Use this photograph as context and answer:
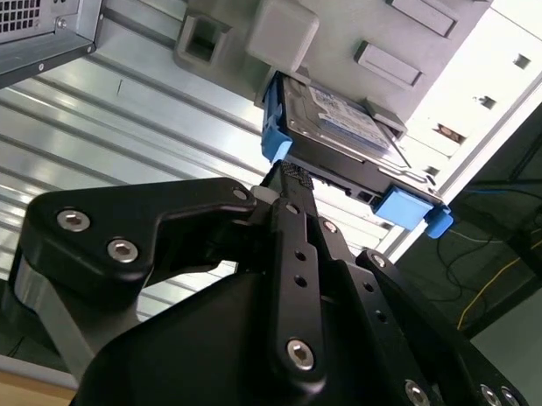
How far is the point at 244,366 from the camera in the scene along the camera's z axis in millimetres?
65

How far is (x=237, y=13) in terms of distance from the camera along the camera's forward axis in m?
0.280

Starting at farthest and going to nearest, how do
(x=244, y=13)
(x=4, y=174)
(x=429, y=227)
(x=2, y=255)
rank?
(x=2, y=255)
(x=4, y=174)
(x=244, y=13)
(x=429, y=227)

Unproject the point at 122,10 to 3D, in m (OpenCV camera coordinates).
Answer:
(-0.124, -0.160, 0.285)

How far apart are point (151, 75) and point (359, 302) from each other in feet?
0.975

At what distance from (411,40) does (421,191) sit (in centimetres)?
16.1

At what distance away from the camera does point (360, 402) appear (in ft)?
0.220

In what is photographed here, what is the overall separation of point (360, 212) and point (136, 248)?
34.7cm

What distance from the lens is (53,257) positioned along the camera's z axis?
66mm

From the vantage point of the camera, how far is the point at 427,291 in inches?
62.54

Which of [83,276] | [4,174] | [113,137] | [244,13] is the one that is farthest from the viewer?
[4,174]

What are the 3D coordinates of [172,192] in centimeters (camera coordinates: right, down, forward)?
(-2.7, -0.3, 9.6)

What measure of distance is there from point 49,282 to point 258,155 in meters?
0.298

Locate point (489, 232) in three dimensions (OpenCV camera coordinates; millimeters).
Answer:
(860, 116, 1372)

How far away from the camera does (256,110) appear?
0.330 metres

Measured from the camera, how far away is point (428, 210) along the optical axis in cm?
20.0

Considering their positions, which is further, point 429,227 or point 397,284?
point 429,227

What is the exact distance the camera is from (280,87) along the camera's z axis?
0.243 m

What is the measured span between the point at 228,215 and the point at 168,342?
0.154ft

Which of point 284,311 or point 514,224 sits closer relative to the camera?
point 284,311

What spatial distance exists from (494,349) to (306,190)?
1.995 m

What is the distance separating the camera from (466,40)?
11.67 inches
